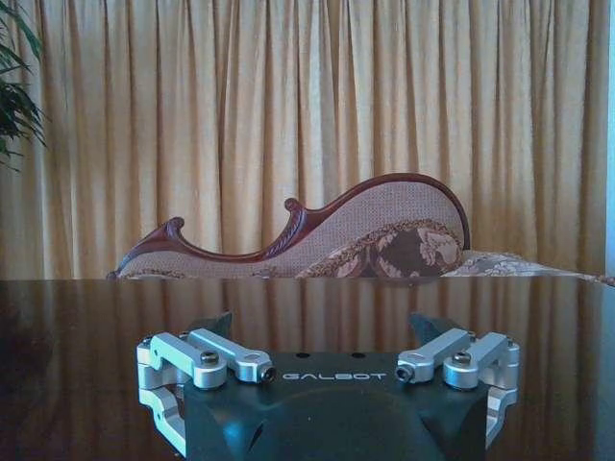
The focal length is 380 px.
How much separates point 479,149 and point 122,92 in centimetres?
220.1

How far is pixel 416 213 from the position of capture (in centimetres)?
167.0

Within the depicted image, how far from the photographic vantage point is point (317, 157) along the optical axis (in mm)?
2232

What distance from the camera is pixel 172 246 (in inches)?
70.43

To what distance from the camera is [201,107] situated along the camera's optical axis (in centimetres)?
229.0

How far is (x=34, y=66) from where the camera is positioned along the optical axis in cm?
227.9

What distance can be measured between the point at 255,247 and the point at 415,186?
1.042 metres

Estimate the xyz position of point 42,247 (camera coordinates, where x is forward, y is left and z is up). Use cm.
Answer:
(234.2, 163.8, -9.0)

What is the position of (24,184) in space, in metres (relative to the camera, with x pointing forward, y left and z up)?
(2.345, 1.756, 0.303)

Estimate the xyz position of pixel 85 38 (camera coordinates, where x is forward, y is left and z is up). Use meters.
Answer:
(2.292, 1.344, 1.197)

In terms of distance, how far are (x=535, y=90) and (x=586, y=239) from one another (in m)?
0.945

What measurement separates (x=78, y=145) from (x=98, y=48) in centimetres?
60.9

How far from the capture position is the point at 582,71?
7.156 ft

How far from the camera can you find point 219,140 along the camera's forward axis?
7.495 ft

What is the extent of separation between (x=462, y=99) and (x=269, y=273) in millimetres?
1583

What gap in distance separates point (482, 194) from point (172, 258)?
180.3cm

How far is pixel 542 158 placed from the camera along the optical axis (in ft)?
7.368

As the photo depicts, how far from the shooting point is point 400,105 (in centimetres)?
226.8
